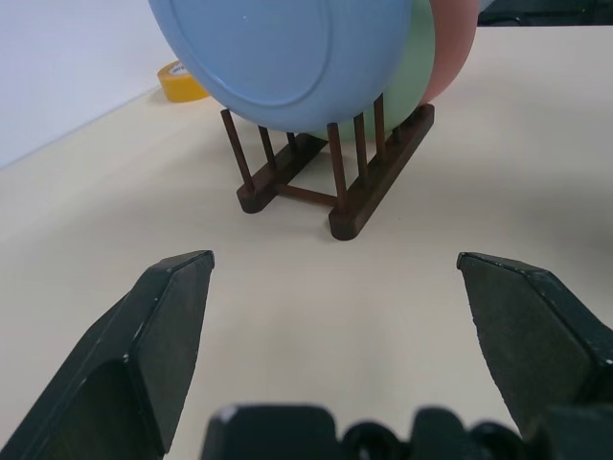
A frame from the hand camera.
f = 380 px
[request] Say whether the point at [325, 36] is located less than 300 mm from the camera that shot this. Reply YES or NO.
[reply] YES.
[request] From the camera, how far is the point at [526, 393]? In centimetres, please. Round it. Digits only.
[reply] 7
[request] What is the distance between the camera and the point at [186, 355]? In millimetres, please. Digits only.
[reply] 79
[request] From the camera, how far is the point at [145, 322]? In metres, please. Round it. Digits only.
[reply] 0.06
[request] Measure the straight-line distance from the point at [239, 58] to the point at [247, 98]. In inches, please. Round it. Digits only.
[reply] 1
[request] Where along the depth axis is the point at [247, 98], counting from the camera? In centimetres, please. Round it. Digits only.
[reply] 25
